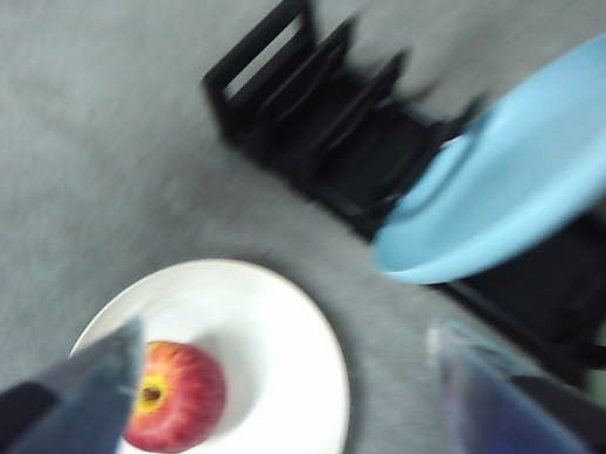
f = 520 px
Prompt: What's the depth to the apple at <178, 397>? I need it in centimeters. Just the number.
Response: 31.3

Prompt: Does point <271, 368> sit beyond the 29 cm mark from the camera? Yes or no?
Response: yes

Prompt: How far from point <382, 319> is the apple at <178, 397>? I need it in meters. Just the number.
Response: 0.159

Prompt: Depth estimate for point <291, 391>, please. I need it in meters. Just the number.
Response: 0.368

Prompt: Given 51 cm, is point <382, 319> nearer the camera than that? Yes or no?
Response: yes

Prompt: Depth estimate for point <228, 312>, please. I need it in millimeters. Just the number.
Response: 394

